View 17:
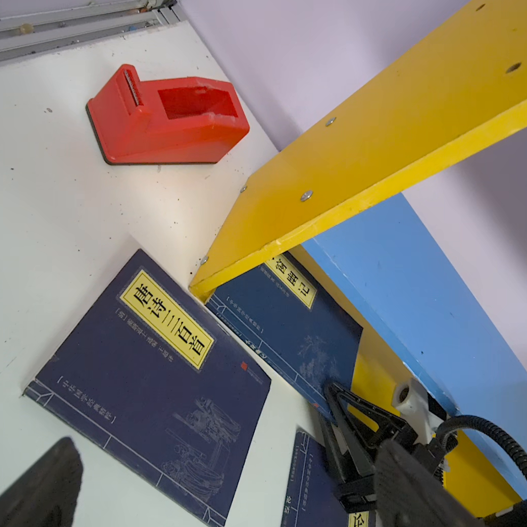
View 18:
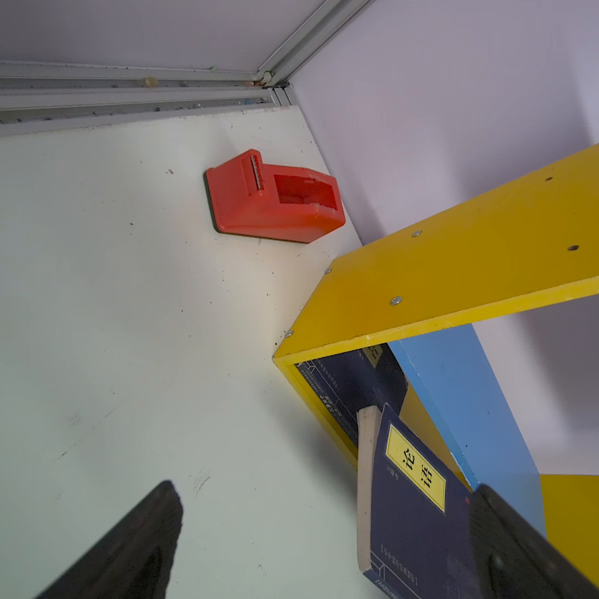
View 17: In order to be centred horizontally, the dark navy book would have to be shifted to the right.
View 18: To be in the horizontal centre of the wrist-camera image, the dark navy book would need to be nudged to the left.
